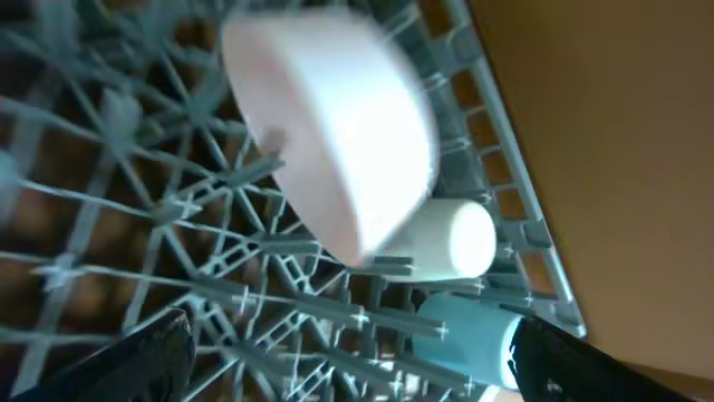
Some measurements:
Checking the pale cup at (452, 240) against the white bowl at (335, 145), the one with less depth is the white bowl.
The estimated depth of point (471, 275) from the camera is 26.1 cm.
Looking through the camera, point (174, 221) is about 22.8 cm away.
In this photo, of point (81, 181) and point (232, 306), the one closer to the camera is point (81, 181).
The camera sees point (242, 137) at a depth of 26.3 cm.
